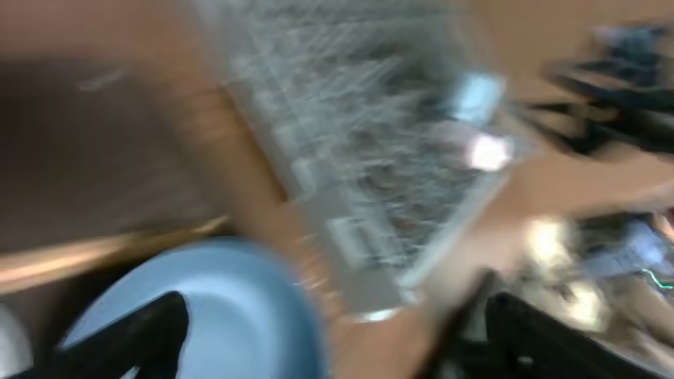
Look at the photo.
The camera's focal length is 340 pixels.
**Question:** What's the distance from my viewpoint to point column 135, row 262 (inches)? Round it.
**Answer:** 11in.

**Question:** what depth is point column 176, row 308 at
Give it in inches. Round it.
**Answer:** 3in.

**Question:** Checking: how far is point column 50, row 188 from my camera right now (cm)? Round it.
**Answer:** 25cm.

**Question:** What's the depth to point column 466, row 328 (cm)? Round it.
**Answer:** 50cm.

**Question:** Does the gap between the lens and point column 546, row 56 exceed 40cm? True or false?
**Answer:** True.

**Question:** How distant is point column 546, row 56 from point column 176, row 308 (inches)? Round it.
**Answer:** 35in.

